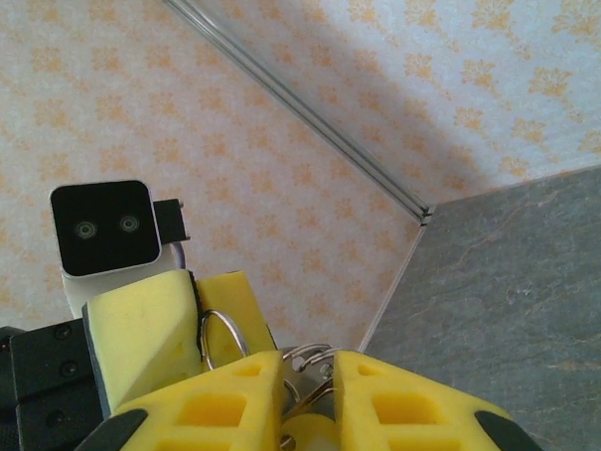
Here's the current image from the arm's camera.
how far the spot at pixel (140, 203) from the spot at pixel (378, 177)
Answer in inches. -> Around 30.1 in
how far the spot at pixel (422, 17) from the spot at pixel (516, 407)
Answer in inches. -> Around 20.5 in
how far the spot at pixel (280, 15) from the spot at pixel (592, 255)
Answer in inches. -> Around 24.0 in
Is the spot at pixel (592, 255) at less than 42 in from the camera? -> Yep
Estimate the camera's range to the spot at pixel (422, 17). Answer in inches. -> Around 21.1 in
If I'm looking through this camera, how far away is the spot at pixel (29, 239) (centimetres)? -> Around 64.7 cm
